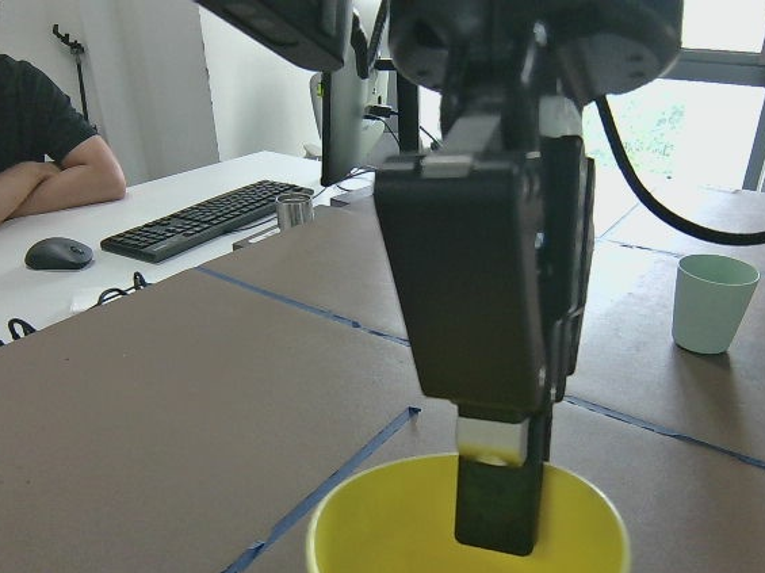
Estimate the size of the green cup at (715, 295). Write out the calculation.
Real size: about 10.0 cm
Opposite edges: (708, 352), (720, 256)
Apparent size = sqrt((720 - 708)^2 + (352 - 256)^2) = 97 px
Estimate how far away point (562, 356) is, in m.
0.192
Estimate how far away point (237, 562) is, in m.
0.403
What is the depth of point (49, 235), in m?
1.159
